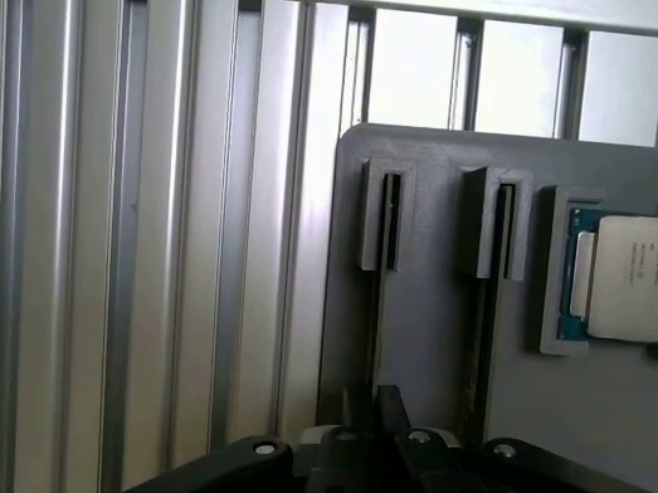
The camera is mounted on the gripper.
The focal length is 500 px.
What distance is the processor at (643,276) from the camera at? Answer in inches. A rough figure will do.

About 6 in

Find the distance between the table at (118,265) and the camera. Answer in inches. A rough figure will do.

About 7 in

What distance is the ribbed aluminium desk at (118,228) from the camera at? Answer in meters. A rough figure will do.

About 0.18 m

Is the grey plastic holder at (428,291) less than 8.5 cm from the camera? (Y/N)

N

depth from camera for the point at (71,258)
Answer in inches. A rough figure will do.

About 7 in

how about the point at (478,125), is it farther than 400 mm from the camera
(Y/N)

N

